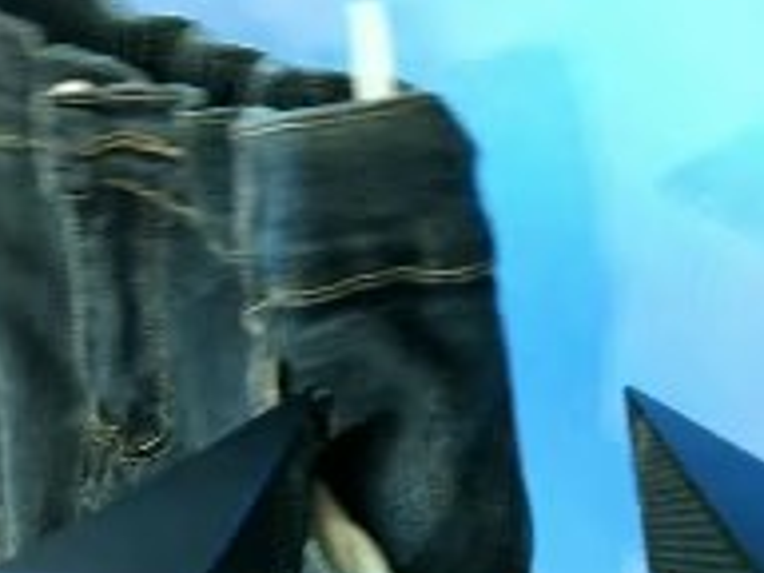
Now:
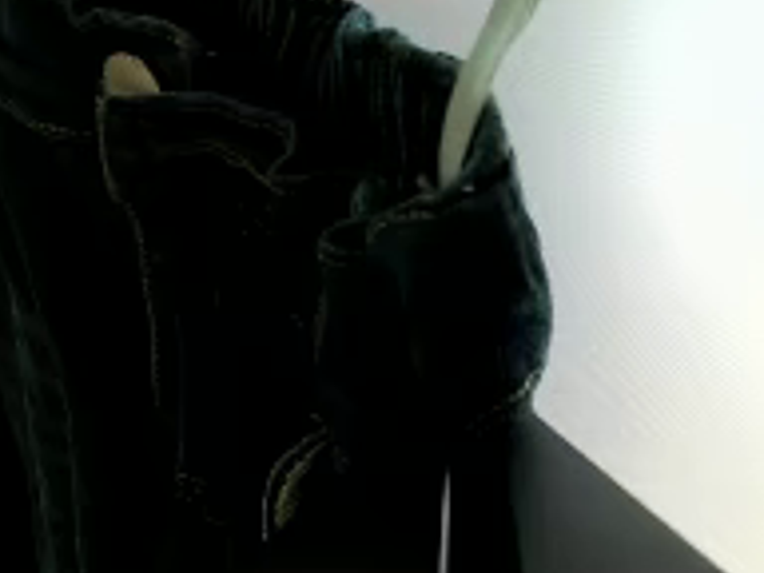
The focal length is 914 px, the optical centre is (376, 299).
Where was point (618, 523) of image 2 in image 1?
on the gripper
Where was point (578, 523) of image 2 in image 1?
on the gripper
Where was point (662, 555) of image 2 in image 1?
on the gripper
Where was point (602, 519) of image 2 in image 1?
on the gripper
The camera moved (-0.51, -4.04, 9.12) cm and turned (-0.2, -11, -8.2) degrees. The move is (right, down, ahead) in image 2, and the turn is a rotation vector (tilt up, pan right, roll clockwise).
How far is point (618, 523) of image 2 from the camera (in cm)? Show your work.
Same point in image 1: it moves with the camera, so can't triangulate
Depth ≈ 11.0 cm
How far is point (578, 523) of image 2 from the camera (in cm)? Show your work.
Same point in image 1: it moves with the camera, so can't triangulate
Depth ≈ 11.0 cm
